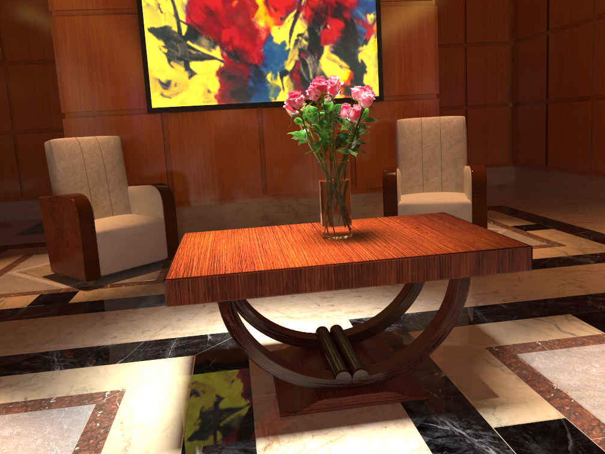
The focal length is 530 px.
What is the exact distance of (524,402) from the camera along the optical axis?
71.4 inches

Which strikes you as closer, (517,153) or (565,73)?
(565,73)

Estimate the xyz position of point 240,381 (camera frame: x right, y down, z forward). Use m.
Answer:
(-0.24, 0.59, 2.08)

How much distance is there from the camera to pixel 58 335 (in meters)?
2.68

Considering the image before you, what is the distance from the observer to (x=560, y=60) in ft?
19.8

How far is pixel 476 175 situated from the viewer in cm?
380

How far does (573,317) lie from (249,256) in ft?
5.39

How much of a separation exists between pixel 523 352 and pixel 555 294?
80 centimetres

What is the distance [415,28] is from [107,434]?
4036 mm

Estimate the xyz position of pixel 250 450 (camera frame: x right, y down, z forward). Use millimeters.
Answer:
(-157, 673, 1645)

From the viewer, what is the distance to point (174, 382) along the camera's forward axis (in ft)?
6.92

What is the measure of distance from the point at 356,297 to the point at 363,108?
1.43 metres

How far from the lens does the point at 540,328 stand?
242cm

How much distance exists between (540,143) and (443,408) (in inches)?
221

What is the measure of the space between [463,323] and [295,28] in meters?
2.93

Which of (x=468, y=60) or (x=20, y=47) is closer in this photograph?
(x=20, y=47)

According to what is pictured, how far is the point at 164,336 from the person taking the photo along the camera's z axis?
2.58 meters

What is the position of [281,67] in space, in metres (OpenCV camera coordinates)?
(-0.18, -1.33, 4.43)

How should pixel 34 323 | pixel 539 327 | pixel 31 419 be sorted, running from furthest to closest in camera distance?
pixel 34 323, pixel 539 327, pixel 31 419

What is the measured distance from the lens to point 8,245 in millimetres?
5045

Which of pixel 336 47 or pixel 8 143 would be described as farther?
pixel 8 143

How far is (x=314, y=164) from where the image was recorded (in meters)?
4.68

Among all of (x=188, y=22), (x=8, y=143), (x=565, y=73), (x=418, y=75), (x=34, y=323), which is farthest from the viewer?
(x=8, y=143)
